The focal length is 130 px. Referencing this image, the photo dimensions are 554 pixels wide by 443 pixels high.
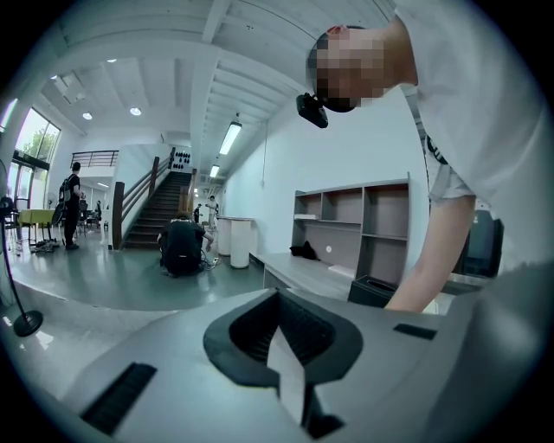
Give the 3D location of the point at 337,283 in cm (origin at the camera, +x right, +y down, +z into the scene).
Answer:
(33.9, 33.9, 64.8)

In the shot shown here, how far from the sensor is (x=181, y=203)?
7.336 feet

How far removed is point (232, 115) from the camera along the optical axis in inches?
76.62

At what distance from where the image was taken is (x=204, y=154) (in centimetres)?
340.3

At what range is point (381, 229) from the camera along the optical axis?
68.3 cm

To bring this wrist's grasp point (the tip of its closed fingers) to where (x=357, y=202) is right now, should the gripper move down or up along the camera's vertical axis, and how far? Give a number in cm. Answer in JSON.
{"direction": "up", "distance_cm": 19.0}

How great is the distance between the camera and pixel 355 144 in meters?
0.812

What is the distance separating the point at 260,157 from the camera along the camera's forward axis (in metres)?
2.258

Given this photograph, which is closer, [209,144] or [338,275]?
[338,275]

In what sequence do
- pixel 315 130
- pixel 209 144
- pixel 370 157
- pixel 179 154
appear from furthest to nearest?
pixel 179 154 → pixel 209 144 → pixel 315 130 → pixel 370 157

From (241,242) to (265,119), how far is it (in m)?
2.276

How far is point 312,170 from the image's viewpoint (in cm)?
119.4

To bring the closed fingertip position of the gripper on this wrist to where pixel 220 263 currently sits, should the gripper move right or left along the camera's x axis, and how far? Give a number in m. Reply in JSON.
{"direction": "left", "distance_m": 0.926}

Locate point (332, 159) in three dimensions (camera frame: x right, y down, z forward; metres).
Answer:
(0.483, -0.538, 0.998)

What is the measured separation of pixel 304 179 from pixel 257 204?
1166 mm

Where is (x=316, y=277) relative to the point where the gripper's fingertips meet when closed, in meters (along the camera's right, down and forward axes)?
(0.232, 0.275, 0.617)

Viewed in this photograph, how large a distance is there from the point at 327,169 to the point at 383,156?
46.7cm

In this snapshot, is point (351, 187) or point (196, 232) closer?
point (351, 187)

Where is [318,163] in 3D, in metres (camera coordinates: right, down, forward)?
(0.401, -0.559, 1.128)

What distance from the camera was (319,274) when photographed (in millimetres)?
767

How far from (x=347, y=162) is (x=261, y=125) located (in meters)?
2.182

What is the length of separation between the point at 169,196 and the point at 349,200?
505.5 centimetres

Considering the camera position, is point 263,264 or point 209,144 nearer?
point 263,264

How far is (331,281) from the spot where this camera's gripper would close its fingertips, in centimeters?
69.9

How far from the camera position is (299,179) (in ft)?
4.441

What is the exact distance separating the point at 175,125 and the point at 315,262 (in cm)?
727.1

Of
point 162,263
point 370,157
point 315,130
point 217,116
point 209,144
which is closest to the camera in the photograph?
point 370,157
